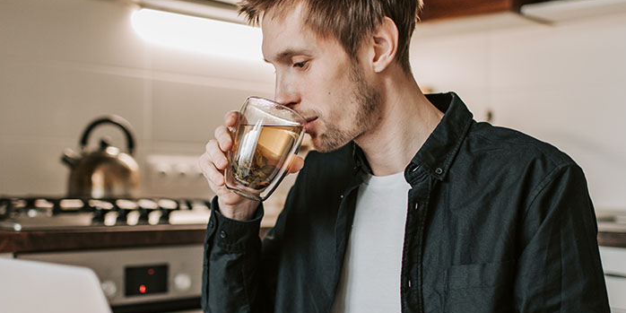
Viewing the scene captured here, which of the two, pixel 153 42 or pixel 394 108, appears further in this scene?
pixel 153 42

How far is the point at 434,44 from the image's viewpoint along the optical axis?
313 cm

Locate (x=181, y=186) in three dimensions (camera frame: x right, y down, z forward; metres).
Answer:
(-0.43, 0.10, 2.63)

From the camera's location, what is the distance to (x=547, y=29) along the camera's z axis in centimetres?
281

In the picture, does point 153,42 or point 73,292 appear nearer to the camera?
point 73,292

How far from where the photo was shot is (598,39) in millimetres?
2691

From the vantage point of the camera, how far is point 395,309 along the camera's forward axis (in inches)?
48.8

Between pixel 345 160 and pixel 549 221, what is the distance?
41 cm

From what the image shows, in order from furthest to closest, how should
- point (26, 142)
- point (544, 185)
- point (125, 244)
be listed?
point (26, 142)
point (125, 244)
point (544, 185)

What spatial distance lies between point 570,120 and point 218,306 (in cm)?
179

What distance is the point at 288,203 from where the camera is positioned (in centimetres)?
147

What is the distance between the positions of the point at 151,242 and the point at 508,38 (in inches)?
63.9

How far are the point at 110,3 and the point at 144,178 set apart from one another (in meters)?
0.55

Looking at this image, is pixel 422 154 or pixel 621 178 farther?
pixel 621 178

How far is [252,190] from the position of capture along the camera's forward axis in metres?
1.18

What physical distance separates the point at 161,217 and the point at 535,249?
1.13m

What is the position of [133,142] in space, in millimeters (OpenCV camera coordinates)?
(-520, -41, 2345)

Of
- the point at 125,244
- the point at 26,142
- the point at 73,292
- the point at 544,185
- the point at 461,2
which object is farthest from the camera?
the point at 461,2

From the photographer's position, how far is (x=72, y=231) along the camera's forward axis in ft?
5.64

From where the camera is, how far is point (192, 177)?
8.72 feet

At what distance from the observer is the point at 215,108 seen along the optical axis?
2.76 m

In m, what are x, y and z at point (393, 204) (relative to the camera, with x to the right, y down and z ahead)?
(0.13, 0.08, 1.30)

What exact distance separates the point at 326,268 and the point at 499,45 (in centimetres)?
181
